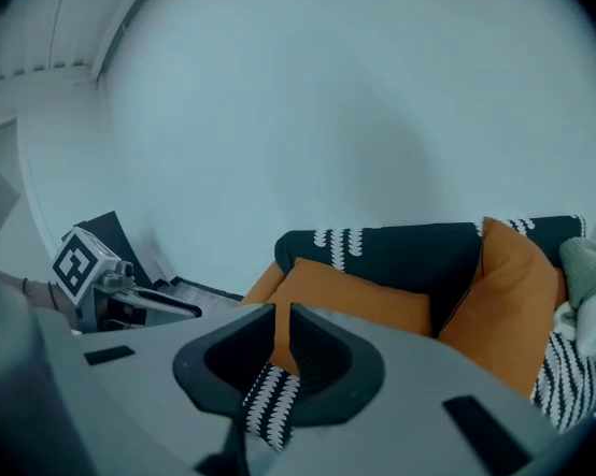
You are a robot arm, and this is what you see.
[request] Quick one: depth of pixel [149, 178]? Give it in cm. Roughly is fine.
[reply] 95 centimetres
[request] In terms of distance to the camera, which is greater: pixel [433, 264] or pixel [160, 235]?
[reply] Pixel [160, 235]
[request] Does pixel [381, 262] appear closer to the camera than pixel [218, 282] in this picture? Reply YES or NO.
[reply] YES
[request] Report the depth value at pixel [227, 212]. Give it in cm. Roughly is fine.
[reply] 80 centimetres
